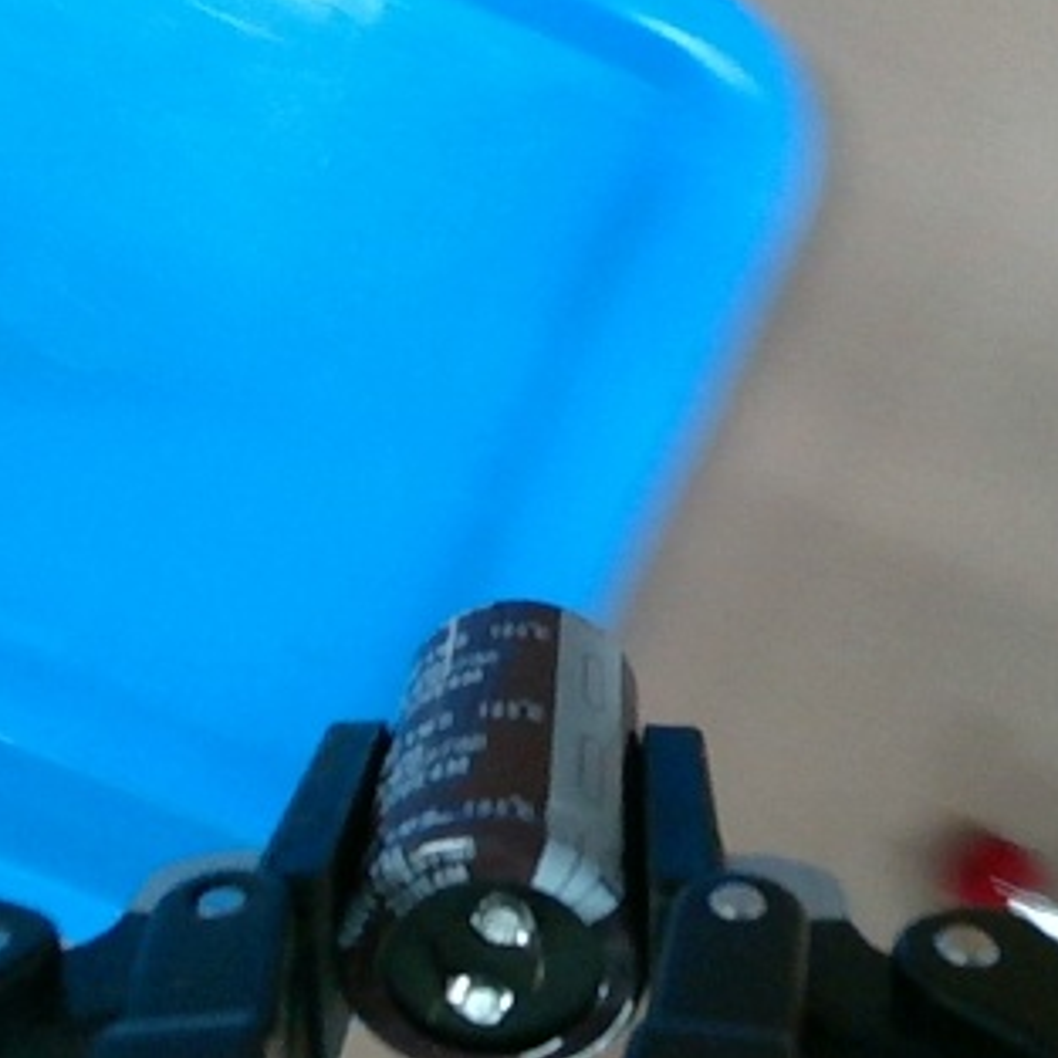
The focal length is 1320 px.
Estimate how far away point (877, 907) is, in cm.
33.9
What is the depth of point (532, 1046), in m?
0.126
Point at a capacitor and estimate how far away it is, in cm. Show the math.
Location: (488, 931)
Endpoints: (372, 841), (622, 838)
Apparent size = √((622 − 372)² + (841 − 838)²) = 250 px
True size ≈ 2.5 cm
Depth = focal length × true size ÷ apparent size = 1320 × 2.5 ÷ 250 = 13.2 cm
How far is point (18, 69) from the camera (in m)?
0.295
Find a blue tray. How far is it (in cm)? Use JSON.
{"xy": [126, 245], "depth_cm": 30.3}
